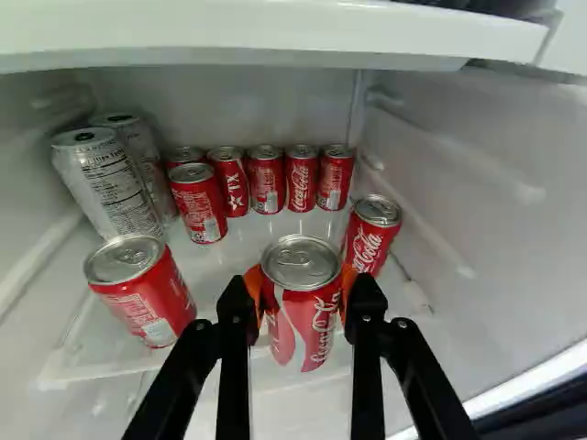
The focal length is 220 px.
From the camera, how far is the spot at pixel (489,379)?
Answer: Roughly 0.196 metres
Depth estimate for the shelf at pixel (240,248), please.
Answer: Roughly 0.329 metres
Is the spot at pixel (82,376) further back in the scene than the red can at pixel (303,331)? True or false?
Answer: True
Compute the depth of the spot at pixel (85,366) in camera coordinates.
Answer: Roughly 0.197 metres
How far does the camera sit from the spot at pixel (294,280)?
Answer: Roughly 0.116 metres
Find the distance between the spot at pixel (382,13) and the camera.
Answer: Roughly 0.082 metres
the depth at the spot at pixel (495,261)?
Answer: Roughly 0.179 metres
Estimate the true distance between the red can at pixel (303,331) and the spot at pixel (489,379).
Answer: Roughly 0.202 metres
